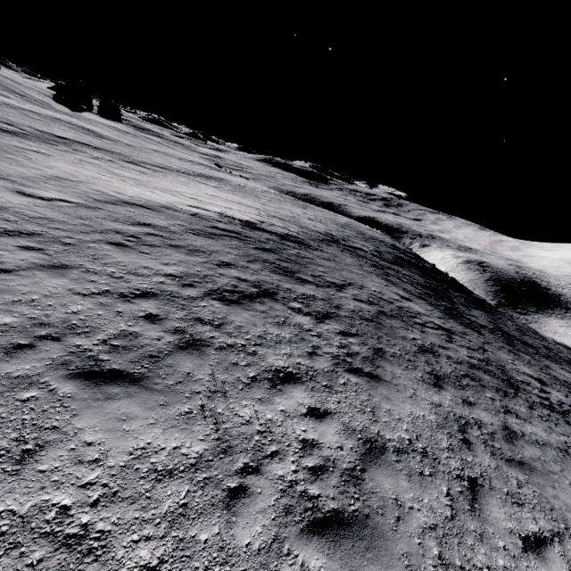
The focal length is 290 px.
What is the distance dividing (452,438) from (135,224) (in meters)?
12.6

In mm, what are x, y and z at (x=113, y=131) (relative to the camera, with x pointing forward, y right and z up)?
(47906, -28819, 25824)

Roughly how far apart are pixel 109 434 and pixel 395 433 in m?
5.30

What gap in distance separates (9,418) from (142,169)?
24998 millimetres

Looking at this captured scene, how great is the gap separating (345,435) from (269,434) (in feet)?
5.07

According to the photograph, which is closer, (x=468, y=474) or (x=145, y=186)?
(x=468, y=474)

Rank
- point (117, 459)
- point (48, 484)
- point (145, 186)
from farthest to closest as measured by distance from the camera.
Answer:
1. point (145, 186)
2. point (117, 459)
3. point (48, 484)

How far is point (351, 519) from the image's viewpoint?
402 centimetres

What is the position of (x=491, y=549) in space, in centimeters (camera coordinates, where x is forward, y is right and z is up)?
(450, 324, -416)

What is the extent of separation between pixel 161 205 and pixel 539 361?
26966 mm

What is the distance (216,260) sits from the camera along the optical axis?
35.7ft

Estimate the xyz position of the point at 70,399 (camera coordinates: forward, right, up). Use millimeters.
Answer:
(4188, -3147, -1668)

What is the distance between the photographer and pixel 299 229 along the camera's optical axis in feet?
74.7

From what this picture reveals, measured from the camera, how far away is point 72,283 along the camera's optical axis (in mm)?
6641

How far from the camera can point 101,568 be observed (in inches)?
109

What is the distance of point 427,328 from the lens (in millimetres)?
14023

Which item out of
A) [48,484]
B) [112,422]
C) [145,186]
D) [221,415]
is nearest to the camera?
[48,484]

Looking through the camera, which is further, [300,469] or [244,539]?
[300,469]

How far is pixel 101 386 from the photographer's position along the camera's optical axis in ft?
14.9

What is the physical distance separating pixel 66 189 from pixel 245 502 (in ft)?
48.4

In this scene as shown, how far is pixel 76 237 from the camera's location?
28.8 ft

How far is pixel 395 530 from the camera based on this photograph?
4141 mm

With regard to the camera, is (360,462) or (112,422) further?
(360,462)
